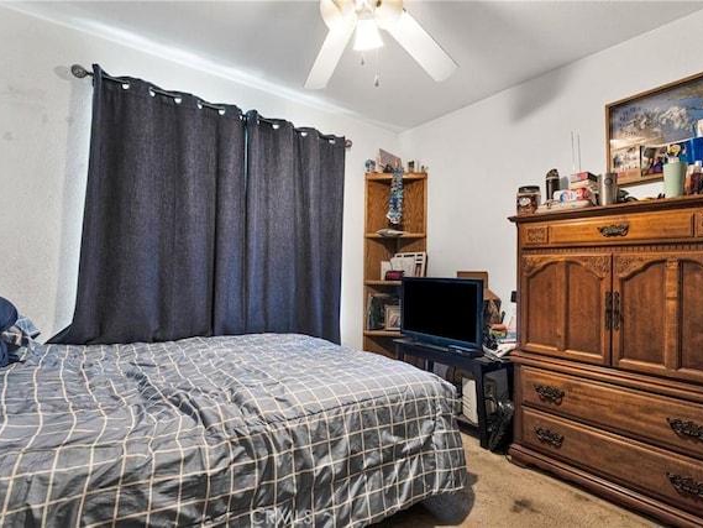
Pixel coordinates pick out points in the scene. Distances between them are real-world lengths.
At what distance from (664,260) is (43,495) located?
2313 mm

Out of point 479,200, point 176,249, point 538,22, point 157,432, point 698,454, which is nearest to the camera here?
point 157,432

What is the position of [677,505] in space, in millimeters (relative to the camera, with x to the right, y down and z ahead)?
(1387, 1024, 1604)

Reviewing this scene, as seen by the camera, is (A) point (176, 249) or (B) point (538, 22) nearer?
(B) point (538, 22)

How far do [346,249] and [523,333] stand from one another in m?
1.74

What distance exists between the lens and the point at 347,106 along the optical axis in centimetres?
335

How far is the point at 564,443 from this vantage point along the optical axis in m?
2.00

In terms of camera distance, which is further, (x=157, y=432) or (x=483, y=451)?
(x=483, y=451)

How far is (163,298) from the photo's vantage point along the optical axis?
249 centimetres

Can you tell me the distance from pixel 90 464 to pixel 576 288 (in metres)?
2.13

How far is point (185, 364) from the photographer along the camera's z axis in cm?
185

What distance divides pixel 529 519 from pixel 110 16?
11.0ft

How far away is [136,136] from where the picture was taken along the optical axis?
2.40m

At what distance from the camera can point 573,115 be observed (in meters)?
2.54

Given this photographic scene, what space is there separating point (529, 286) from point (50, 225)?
2763mm

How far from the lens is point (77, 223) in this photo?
233 cm

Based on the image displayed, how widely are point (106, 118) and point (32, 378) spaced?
5.11ft

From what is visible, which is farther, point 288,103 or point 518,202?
point 288,103

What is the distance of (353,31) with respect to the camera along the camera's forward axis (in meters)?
2.01

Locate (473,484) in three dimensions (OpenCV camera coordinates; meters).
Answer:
(0.63, 1.14, 1.99)

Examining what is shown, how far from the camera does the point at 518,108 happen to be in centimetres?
287

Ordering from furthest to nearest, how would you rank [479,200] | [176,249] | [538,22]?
[479,200]
[176,249]
[538,22]

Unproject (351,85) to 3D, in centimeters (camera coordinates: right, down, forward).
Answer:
(0, -135, 294)
